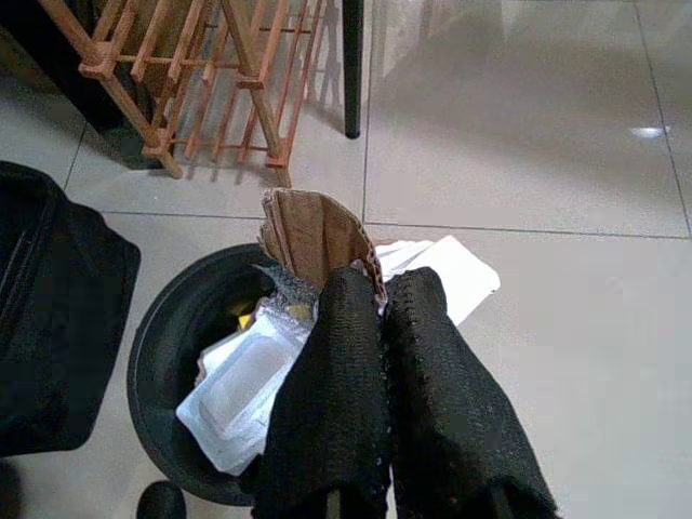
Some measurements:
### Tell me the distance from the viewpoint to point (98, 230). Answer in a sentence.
Point (98, 230) sits about 614mm away.

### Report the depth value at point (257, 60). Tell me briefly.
502mm from the camera.

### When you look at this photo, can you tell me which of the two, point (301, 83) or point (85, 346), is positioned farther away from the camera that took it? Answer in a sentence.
Point (301, 83) is the more distant one.

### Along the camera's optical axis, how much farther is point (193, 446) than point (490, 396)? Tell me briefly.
Roughly 381mm.

